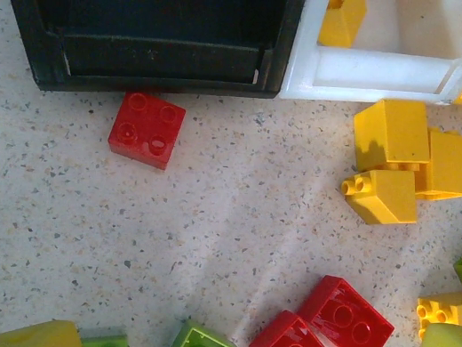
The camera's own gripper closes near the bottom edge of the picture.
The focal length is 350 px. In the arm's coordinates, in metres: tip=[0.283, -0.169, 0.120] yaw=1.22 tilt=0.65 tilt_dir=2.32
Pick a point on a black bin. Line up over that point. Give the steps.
Black bin: pixel (156, 52)
Spot straight below the gripper: (189, 290)
Gap right in the image ≈ -0.023 m
Gap up in the image ≈ 0.115 m
Image right, in the arm's axes = (cos(yaw), sin(yaw)) = (cos(1.22), sin(1.22)) = (0.344, 0.939)
Image up, in the arm's axes = (-sin(yaw), cos(yaw)) = (-0.939, 0.344)
Move = gap right × image right + gap up × image up = -0.023 × (0.344, 0.939) + 0.115 × (-0.939, 0.344) = (-0.116, 0.018) m
Target = tip + move = (0.283, -0.169) + (-0.116, 0.018) = (0.167, -0.151) m
Length of the move = √((-0.116)² + 0.018²) = 0.117 m
Lined up before the move (within 0.02 m)? 0.117 ≥ 0.02, so no
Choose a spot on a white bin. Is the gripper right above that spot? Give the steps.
White bin: pixel (378, 71)
Spot straight below the gripper: (189, 290)
Gap right in the image ≈ 0.098 m
Gap up in the image ≈ 0.123 m
Image right, in the arm's axes = (cos(yaw), sin(yaw)) = (cos(1.22), sin(1.22)) = (0.344, 0.939)
Image up, in the arm's axes = (-sin(yaw), cos(yaw)) = (-0.939, 0.344)
Move = gap right × image right + gap up × image up = 0.098 × (0.344, 0.939) + 0.123 × (-0.939, 0.344) = (-0.082, 0.134) m
Target = tip + move = (0.283, -0.169) + (-0.082, 0.134) = (0.201, -0.035) m
Length of the move = √((-0.082)² + 0.134²) = 0.157 m
Lined up (within 0.02 m)? 0.157 ≥ 0.02, so no
